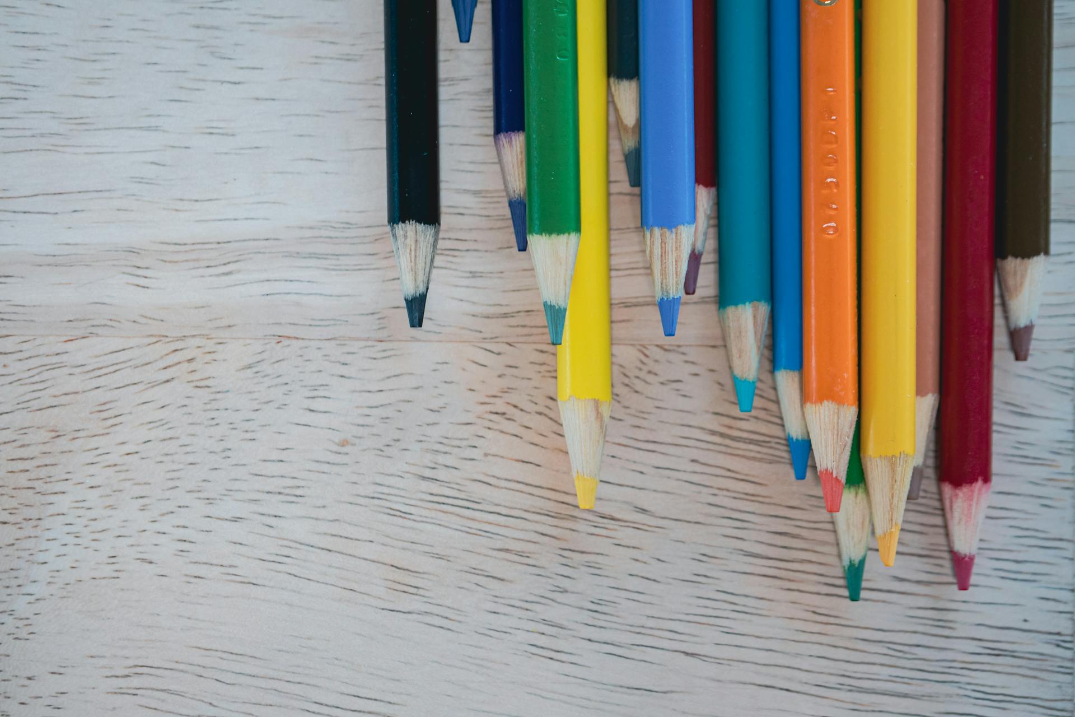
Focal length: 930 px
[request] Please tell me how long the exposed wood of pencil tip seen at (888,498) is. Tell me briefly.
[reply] Physically, the exposed wood of pencil tip seen at (888,498) is about 14 millimeters in length.
